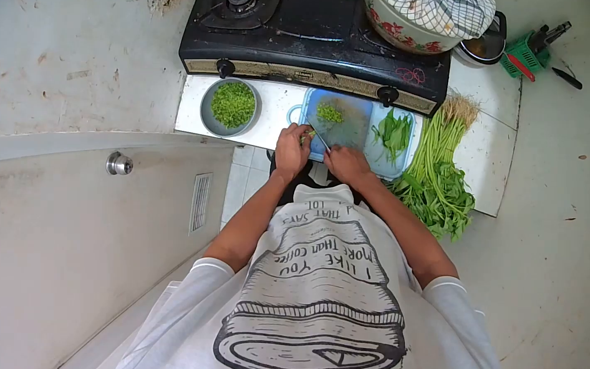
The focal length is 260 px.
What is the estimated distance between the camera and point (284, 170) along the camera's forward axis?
1.888 ft

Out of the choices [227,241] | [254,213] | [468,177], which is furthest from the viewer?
[468,177]

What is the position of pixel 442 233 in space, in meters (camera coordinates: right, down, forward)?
(0.447, 0.140, 0.667)

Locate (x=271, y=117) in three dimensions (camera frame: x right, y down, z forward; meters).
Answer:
(-0.066, -0.188, 0.701)

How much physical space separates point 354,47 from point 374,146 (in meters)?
0.27

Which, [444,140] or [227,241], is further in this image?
[444,140]

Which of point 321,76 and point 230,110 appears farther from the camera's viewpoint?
point 230,110

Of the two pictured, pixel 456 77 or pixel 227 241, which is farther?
pixel 456 77

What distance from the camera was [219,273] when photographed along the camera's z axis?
329 mm

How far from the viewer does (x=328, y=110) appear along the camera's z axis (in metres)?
0.64

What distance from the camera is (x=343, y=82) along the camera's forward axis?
0.59 meters

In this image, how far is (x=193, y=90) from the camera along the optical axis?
28.11 inches

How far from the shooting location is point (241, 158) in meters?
1.57

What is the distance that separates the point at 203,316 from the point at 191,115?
65.2 cm

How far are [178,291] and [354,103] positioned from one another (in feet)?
1.93

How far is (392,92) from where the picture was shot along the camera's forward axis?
56.1 centimetres

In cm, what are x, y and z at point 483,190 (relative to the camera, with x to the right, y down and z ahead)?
(58.7, 0.4, 63.7)

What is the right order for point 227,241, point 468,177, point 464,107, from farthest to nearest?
point 468,177 > point 464,107 > point 227,241

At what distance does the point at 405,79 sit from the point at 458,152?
294mm

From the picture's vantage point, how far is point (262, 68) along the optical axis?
0.61 m

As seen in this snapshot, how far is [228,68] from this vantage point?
63.7cm

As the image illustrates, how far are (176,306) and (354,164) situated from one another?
0.46 m

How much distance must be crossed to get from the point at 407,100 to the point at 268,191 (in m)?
0.41
